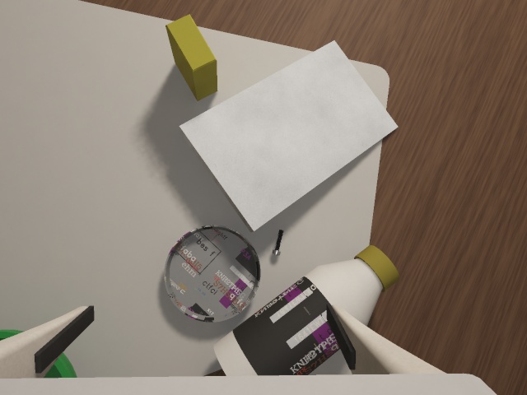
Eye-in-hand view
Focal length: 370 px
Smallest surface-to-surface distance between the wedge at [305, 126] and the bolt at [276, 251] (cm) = 1 cm
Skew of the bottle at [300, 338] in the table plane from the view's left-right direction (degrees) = 36 degrees
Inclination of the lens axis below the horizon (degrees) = 80 degrees
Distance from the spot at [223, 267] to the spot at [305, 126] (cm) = 12 cm
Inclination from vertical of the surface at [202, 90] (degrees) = 0 degrees
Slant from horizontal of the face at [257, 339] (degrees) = 40 degrees
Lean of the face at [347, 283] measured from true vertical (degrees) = 54 degrees
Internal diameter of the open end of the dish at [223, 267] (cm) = 6 cm
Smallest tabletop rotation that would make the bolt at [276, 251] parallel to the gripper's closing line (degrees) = 76 degrees
